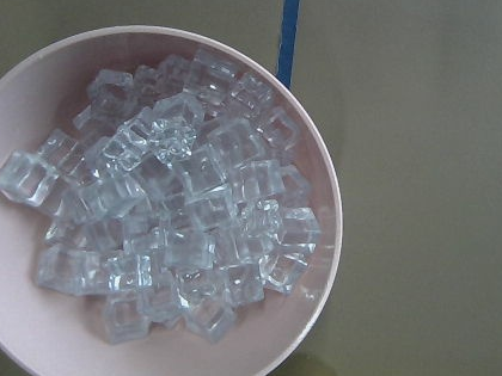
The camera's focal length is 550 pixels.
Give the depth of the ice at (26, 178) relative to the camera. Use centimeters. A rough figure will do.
roughly 31 cm
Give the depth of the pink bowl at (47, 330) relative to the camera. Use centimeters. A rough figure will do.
roughly 31 cm
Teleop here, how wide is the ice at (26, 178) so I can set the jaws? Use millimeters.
roughly 28 mm
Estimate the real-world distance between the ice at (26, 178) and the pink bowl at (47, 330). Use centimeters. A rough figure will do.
roughly 9 cm
